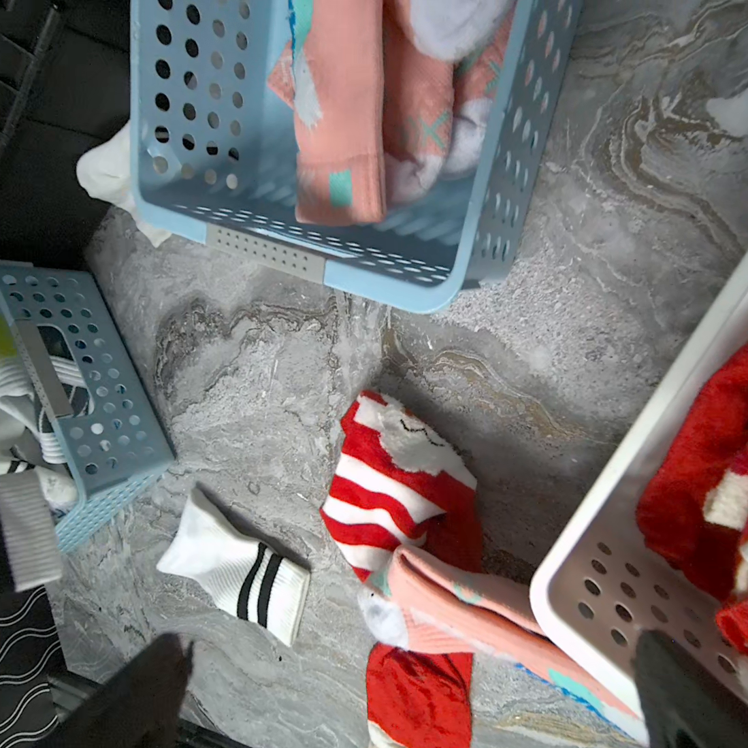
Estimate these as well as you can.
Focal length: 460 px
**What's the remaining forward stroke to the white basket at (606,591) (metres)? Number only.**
0.081

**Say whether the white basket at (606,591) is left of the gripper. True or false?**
False.

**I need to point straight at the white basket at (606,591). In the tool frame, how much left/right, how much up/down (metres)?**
right by 0.081; down by 0.070

